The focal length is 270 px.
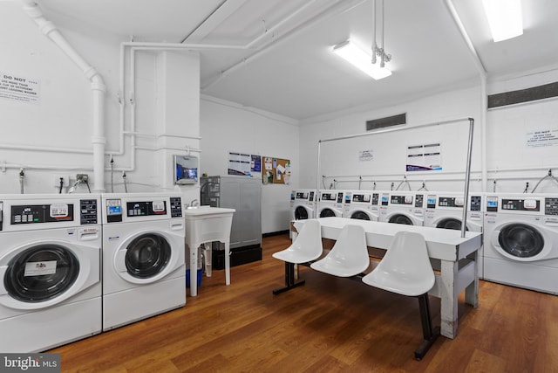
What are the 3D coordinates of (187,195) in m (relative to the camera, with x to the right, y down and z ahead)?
(-1.12, 0.11, 3.22)

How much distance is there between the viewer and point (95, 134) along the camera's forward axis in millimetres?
2705

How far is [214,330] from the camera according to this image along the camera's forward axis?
2.08 m

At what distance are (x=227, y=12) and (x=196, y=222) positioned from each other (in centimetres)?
205

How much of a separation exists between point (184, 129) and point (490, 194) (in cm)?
377

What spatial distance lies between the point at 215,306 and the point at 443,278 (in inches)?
76.5

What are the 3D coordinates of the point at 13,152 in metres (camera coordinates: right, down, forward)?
(-2.37, -0.30, 2.37)

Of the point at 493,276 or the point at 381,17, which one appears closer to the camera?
the point at 381,17

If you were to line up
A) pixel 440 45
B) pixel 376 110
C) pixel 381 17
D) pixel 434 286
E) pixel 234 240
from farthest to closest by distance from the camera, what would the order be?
1. pixel 376 110
2. pixel 234 240
3. pixel 440 45
4. pixel 381 17
5. pixel 434 286

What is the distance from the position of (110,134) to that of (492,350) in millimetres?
3865

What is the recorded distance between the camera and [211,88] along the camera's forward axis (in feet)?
14.6

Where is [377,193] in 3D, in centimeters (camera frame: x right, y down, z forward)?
(158, 11, 428)

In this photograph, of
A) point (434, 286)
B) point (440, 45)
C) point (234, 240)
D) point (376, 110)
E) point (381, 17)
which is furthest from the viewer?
point (376, 110)

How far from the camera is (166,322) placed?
7.23 feet

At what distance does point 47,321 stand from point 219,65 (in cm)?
322

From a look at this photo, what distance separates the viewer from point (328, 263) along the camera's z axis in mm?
2510

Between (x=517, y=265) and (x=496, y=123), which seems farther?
(x=496, y=123)

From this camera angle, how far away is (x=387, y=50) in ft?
10.5

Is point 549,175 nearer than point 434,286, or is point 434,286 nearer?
point 434,286

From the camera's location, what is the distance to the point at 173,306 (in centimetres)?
240

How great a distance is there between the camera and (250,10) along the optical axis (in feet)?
8.20

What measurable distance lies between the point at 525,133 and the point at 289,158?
13.6ft

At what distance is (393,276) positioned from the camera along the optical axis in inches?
84.4
